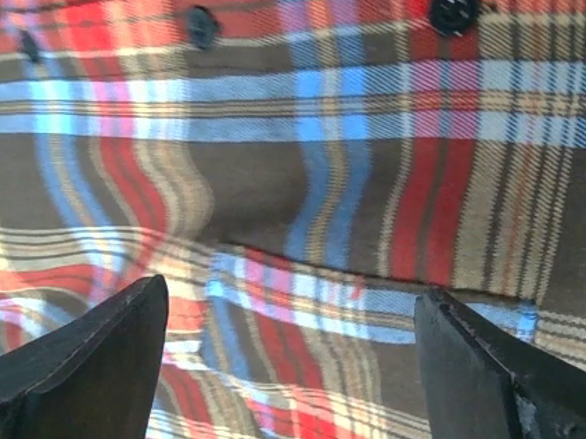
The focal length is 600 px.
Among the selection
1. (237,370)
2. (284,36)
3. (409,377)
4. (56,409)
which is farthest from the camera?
(237,370)

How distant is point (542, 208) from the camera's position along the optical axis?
0.482ft

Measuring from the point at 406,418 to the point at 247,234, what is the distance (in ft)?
0.285

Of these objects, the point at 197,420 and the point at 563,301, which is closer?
the point at 563,301

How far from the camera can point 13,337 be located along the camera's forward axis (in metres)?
0.334

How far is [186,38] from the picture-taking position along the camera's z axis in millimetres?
185

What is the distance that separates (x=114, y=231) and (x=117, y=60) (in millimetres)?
77

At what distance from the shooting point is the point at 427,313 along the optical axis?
13.5cm

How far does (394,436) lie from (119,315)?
0.458 ft

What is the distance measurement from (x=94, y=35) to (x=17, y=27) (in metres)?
0.039

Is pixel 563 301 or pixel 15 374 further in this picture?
pixel 563 301

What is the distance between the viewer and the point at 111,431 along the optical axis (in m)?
0.108

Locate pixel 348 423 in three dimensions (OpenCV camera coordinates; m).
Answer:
(0.022, 0.079, 0.232)

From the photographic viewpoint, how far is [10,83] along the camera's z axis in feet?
0.771

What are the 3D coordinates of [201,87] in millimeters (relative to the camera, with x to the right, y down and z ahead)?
(-29, -41, 190)

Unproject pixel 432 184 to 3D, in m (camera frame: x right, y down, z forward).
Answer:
(0.037, -0.009, 0.160)

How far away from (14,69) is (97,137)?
0.150 ft

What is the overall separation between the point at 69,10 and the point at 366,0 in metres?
0.107

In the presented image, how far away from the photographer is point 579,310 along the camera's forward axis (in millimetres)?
152

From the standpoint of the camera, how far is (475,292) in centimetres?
16.1

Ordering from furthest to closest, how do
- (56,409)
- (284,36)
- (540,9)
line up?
(284,36)
(540,9)
(56,409)

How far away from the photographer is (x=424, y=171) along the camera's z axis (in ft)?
0.529

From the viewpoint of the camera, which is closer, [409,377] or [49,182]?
[409,377]
